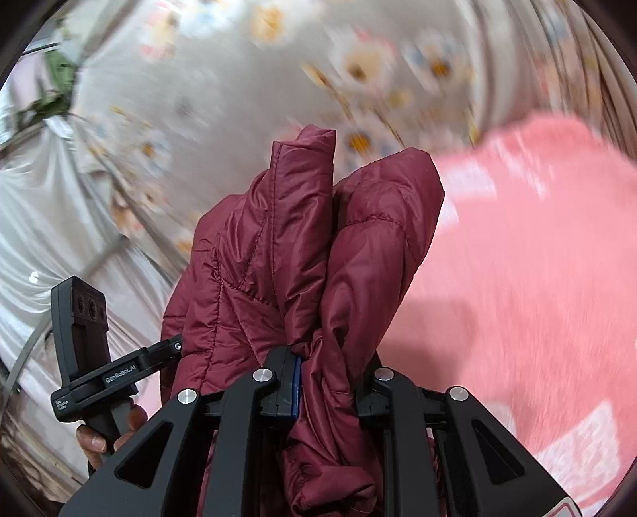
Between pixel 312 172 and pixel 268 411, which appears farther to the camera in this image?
pixel 312 172

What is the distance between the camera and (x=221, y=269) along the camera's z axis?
127 millimetres

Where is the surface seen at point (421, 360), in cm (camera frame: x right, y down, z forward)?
(11.4, 10.6, 24.8)

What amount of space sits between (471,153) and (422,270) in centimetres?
41.5

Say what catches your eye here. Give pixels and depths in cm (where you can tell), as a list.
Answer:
- blanket (538, 255)
- jacket (303, 247): 9.8 cm

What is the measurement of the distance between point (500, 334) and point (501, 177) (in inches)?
14.47

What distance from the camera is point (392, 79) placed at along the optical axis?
447 mm

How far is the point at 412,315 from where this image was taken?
311 millimetres

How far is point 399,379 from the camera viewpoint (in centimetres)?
7.6

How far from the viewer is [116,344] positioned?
0.62m

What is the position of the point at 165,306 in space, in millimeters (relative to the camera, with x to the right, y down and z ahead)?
(-655, 169, 883)

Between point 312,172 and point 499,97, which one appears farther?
point 499,97

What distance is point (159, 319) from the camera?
83.5 centimetres

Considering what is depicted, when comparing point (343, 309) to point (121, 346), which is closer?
point (343, 309)

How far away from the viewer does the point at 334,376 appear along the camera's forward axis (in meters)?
0.08

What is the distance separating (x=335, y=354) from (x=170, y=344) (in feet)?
0.47

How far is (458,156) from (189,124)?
0.74 metres

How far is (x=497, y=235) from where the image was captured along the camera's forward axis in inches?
12.01
